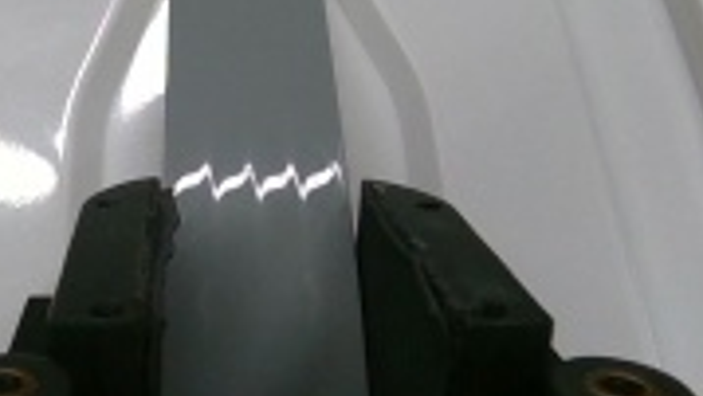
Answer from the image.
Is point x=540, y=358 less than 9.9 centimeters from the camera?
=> yes
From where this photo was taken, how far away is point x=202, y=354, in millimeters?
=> 101 millimeters
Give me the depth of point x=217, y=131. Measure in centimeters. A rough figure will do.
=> 13 centimeters
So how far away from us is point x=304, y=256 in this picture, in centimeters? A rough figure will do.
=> 11 centimeters
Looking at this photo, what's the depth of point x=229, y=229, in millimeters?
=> 115 millimeters
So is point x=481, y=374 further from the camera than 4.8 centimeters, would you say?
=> yes
